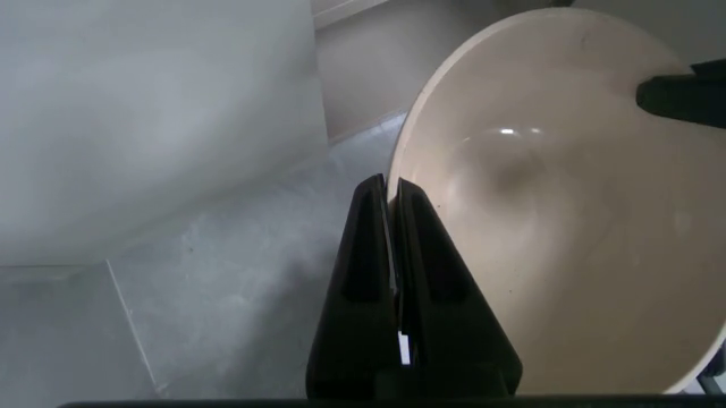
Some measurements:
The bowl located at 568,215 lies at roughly 17.1 cm from the camera.
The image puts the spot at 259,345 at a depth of 65.5 cm.
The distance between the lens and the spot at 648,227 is 15.6 cm.
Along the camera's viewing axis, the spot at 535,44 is 13.5 cm out.
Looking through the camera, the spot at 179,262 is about 65.3 cm away.
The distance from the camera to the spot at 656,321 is 13.9 cm.
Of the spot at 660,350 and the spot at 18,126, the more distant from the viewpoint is the spot at 18,126.
